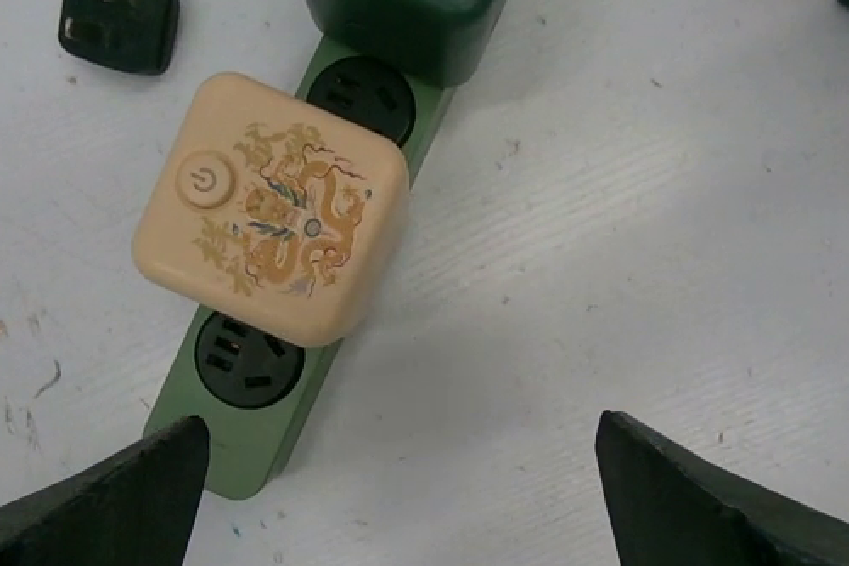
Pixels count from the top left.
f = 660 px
Should a rope on the green socket strip be pulled leftwards to centre it in the frame?

no

If someone wants the gripper to touch the green socket strip, which way, right or left, should they move it in the camera's view?

left

If this photo were cut into a left photo and a right photo, which one, right or left, would the black plug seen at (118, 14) mostly fit into?

left

Which side of the photo, top or bottom, should a crop start from so that the green socket strip disappears before the black plug?

bottom

If I rotate the picture 270 degrees clockwise, is the gripper below or above the black plug?

above

If you slide a card upward over the picture from the bottom, which of the green socket strip or the black plug disappears sooner?

the green socket strip

